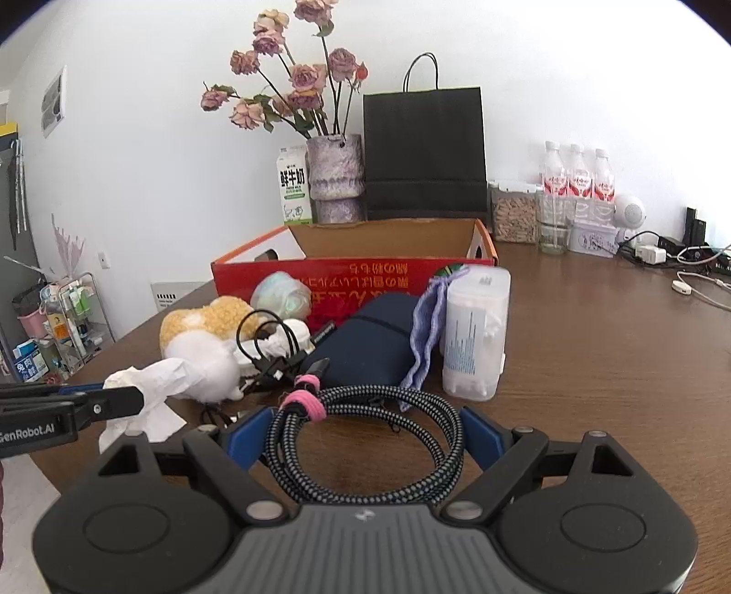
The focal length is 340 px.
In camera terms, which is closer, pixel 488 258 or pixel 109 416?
pixel 109 416

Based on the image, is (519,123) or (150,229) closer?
(519,123)

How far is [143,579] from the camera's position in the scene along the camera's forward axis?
3.1cm

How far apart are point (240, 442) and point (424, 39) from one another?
865 mm

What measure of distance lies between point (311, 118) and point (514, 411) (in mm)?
706

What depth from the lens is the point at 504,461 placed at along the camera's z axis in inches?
2.85

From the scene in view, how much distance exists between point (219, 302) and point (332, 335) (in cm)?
13.0

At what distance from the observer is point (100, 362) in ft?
1.100

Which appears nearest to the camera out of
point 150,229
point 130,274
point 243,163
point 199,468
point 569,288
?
point 199,468

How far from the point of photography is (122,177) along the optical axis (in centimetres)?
100.4

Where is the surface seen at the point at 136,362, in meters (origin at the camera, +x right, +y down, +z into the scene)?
(-0.267, 0.038, 0.328)

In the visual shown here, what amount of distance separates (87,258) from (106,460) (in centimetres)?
189.0

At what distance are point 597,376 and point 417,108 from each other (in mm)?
603

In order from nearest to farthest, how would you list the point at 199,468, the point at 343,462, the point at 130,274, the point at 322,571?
the point at 322,571, the point at 199,468, the point at 343,462, the point at 130,274

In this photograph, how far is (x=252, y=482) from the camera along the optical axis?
0.208ft

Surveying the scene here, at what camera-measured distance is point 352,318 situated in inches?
11.22

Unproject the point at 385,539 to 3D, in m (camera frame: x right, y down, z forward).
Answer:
(0.003, 0.034, 0.048)

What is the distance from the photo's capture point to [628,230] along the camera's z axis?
0.578 metres

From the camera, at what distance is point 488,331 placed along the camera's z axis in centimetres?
21.2

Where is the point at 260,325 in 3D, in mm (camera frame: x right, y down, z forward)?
(-97, -4, 300)

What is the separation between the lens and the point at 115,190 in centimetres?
104.5

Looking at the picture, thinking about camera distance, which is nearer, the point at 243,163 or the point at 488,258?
the point at 488,258

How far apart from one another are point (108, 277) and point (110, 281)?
2.6cm
